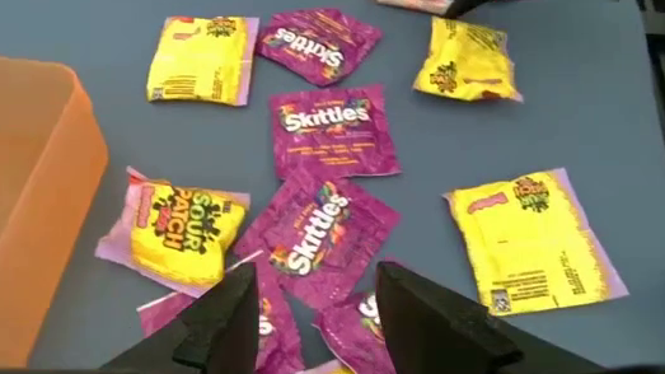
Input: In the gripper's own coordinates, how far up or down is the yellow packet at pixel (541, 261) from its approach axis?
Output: 5.1 centimeters down
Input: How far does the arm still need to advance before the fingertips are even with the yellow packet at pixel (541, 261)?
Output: About 11.8 centimeters
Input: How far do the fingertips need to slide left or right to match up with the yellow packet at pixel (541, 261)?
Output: 14.3 centimeters right
